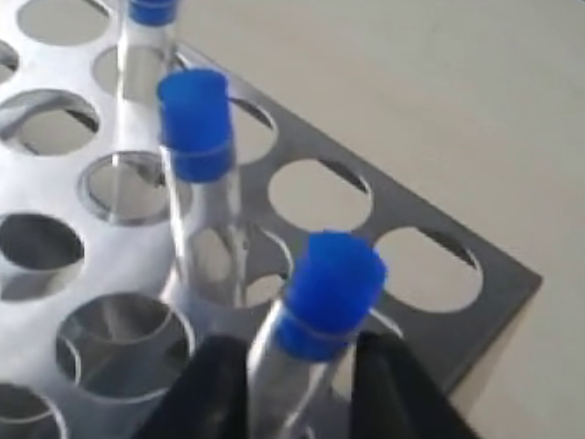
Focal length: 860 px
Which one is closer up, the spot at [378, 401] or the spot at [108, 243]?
The spot at [378, 401]
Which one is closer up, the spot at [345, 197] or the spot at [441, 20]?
The spot at [345, 197]
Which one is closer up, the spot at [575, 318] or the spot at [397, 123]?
The spot at [575, 318]
